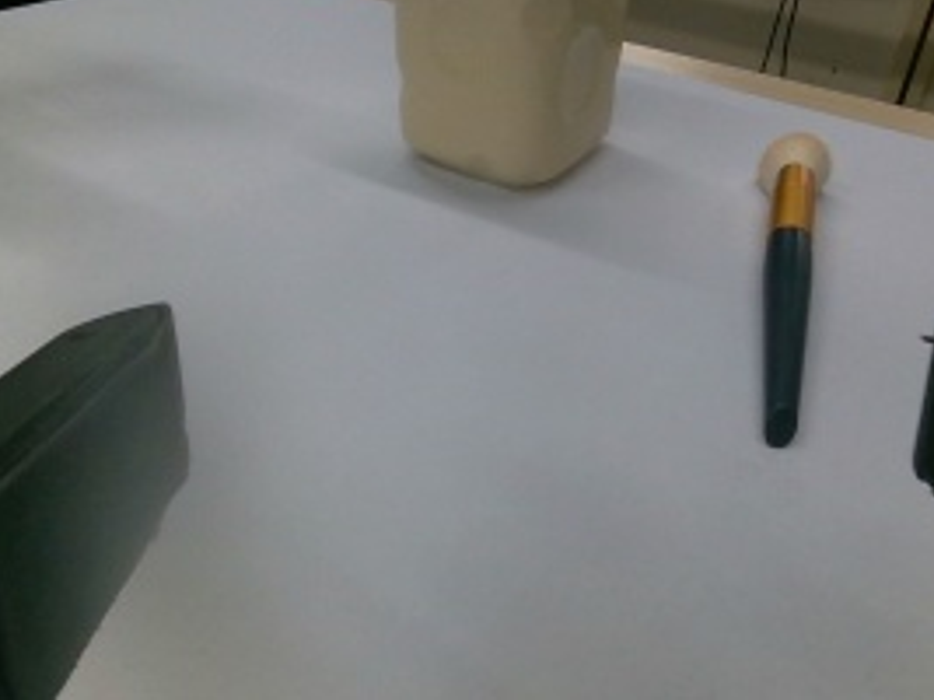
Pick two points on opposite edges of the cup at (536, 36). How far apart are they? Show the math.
Physical size ≈ 9.7 cm
Opposite edges: (395, 27), (622, 43)
Size in pixels = √((622 - 395)² + (43 - 27)²) = 228 px
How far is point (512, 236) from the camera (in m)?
0.301
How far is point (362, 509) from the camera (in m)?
0.193
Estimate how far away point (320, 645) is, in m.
0.164
